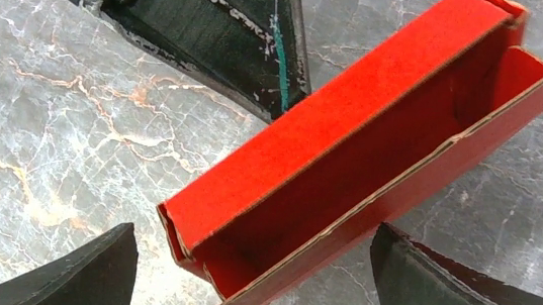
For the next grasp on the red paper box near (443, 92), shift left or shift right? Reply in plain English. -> Easy: right.
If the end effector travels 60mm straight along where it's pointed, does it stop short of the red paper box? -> no
